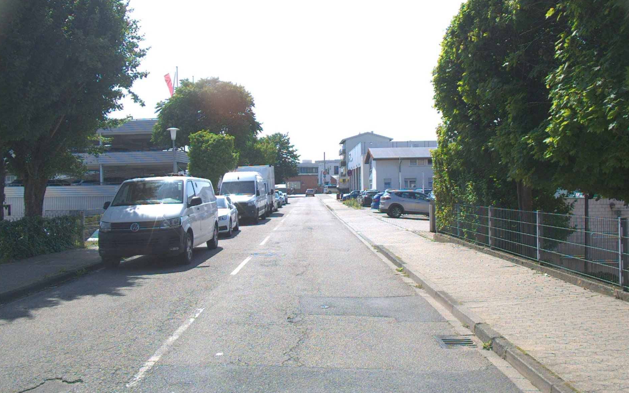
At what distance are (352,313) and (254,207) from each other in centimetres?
1979

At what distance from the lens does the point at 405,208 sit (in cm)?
3294

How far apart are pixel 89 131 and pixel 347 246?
7.76m

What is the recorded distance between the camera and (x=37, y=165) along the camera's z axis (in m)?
13.9

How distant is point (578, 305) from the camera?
22.0 ft

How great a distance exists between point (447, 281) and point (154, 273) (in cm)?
571

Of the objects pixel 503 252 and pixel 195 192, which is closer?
pixel 503 252

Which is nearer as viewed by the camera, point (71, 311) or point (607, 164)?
point (71, 311)

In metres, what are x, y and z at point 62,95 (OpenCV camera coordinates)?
(-6.14, -2.35, 13.22)

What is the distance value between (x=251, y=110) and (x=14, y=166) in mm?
39568

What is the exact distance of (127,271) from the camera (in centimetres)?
1123

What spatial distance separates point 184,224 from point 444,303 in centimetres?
628

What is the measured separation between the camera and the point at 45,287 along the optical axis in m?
9.59

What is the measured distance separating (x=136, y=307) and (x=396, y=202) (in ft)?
87.2

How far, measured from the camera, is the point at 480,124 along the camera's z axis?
1301cm

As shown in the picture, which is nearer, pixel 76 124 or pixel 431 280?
pixel 431 280

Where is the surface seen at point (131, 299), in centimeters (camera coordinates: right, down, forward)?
(-272, 146, 806)

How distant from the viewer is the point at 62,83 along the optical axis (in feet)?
41.3

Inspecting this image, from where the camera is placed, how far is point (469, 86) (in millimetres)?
11494

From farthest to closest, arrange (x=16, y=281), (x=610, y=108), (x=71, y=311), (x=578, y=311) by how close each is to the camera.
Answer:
(x=16, y=281) → (x=71, y=311) → (x=610, y=108) → (x=578, y=311)

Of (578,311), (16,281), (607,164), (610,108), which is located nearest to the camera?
(578,311)

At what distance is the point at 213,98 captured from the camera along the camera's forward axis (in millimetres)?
49488

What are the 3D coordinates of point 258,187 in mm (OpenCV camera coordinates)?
(-2972, -453, 28543)
